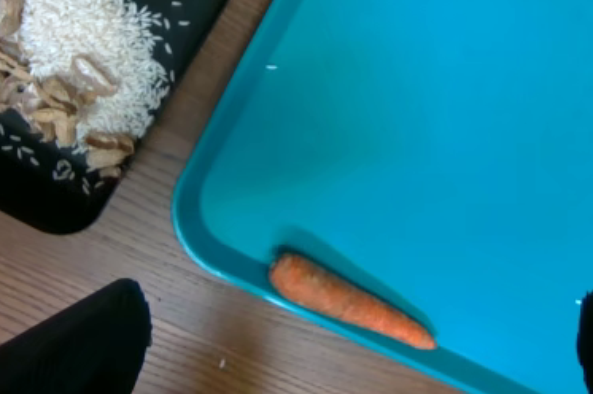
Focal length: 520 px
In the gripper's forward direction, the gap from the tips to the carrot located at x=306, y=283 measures 170 millimeters.
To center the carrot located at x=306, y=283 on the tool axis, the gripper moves 36 millimeters left and 153 millimeters down.
